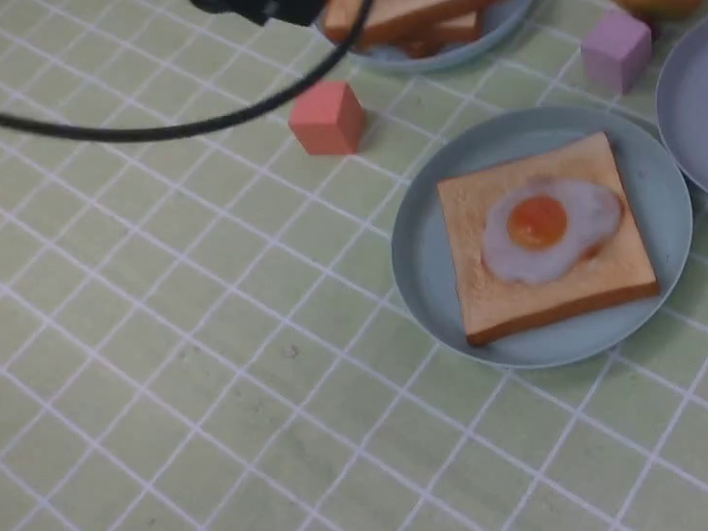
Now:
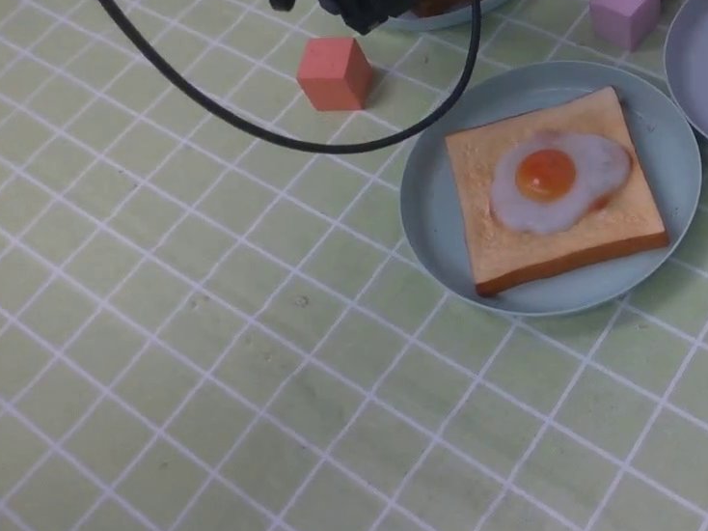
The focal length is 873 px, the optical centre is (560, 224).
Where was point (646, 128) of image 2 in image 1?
[637, 174]
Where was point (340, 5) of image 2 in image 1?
moved
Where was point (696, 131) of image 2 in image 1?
[687, 178]
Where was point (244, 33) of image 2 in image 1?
[236, 75]
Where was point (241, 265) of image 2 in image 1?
[231, 314]
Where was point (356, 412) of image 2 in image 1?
[345, 467]
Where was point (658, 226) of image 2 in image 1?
[649, 275]
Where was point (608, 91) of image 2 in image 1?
[599, 136]
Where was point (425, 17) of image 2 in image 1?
[417, 59]
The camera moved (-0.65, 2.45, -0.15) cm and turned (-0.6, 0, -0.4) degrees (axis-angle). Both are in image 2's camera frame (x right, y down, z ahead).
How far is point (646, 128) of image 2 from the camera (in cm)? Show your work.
Same point in image 1: (637, 174)
Lens distortion: small
With the camera's turn undone = (637, 174) rotated by (0.6, 0, 0.4) degrees = (637, 165)
Parallax in y = 165 − 128 = 37 px
Pixels from centre = 165 − 224 = -59 px
Depth = (focal length × move down − pixels from centre × move ahead) ÷ parallax = (873 × 2.45 − (-59) × (-0.15)) ÷ 37 = (2138.85 − 8.85) ÷ 37 = 2130 ÷ 37 = 57.6 cm
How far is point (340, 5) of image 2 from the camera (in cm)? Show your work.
Same point in image 1: it moved, so can't triangulate
Depth by eye ≈ 55.1 cm
